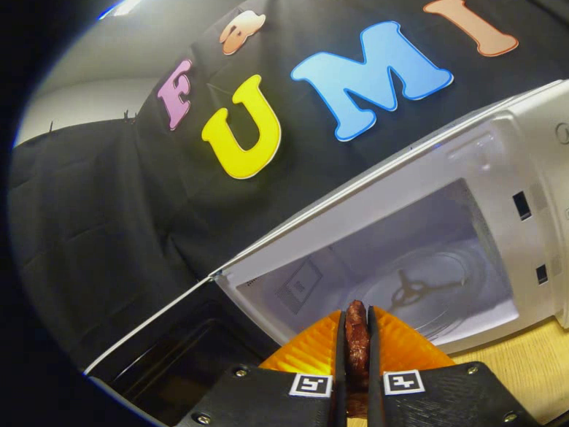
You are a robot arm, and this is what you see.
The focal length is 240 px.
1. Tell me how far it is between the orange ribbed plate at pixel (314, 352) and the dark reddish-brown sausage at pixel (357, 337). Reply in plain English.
About 2.4 cm, straight-line.
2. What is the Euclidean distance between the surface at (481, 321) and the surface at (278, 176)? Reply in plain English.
roughly 58.6 cm
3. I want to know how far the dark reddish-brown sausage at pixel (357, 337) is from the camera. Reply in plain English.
Approximately 9.6 cm.
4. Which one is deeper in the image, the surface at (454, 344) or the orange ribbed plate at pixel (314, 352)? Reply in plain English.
The surface at (454, 344) is more distant.
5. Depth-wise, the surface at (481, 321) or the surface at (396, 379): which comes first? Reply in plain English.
The surface at (396, 379) is in front.
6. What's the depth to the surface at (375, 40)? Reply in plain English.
The depth is 42.1 cm.
